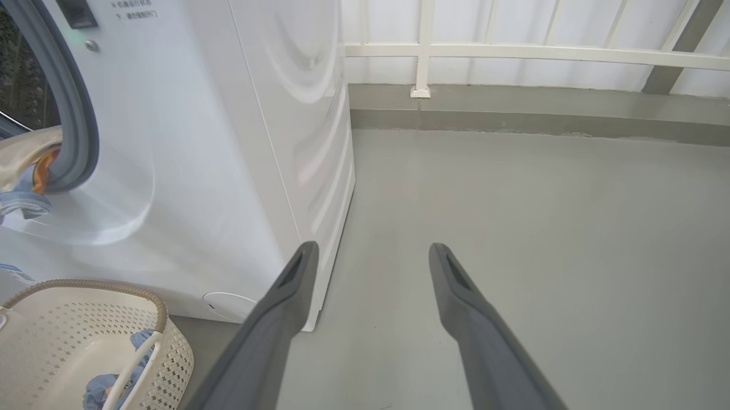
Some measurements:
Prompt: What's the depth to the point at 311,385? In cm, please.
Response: Its depth is about 39.8 cm.

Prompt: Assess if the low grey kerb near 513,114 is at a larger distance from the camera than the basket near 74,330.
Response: yes

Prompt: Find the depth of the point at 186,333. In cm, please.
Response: I'd say 46.0 cm.

